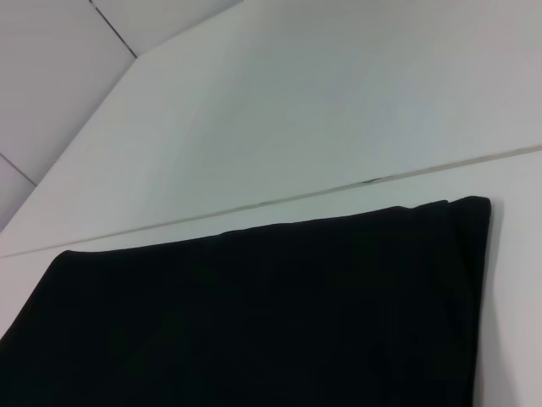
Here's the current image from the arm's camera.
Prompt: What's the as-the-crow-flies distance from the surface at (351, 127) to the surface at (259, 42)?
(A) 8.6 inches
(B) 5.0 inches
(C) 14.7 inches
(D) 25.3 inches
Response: C

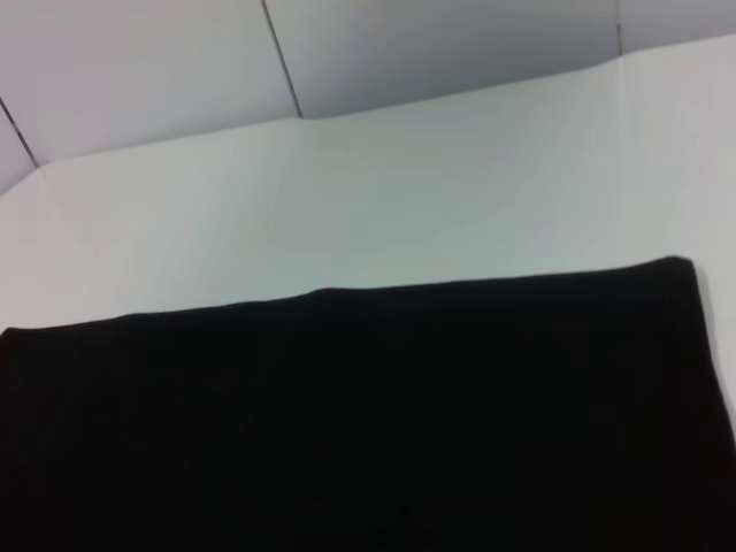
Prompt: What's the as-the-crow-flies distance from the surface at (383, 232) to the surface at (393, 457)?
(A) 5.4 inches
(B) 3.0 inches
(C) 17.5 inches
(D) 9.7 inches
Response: D

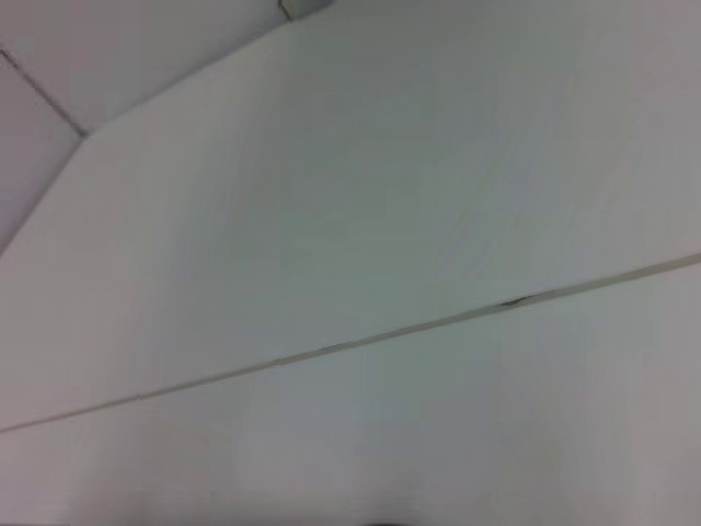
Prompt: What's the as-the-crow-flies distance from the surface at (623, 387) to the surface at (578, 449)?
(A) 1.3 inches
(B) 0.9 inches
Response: A

